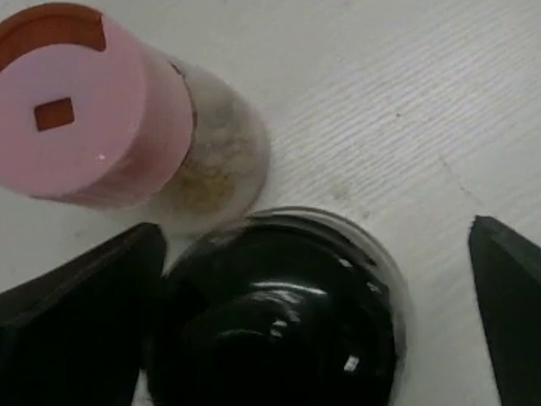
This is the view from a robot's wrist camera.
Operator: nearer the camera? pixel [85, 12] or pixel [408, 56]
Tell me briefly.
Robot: Pixel [85, 12] is nearer the lens.
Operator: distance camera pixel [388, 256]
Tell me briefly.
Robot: Around 0.228 m.
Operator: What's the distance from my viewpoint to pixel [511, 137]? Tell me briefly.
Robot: Approximately 0.227 m.
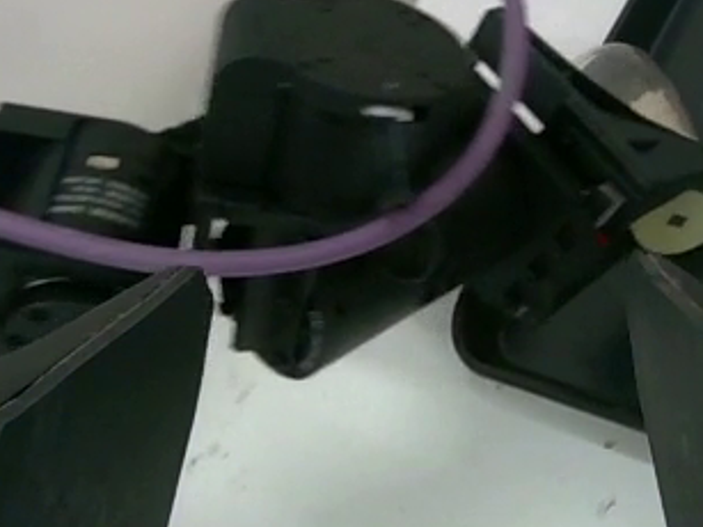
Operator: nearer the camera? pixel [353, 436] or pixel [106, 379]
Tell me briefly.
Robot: Pixel [106, 379] is nearer the lens.
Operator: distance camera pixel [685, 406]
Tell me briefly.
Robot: Around 0.112 m.
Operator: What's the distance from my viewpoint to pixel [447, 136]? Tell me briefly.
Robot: Approximately 0.250 m.
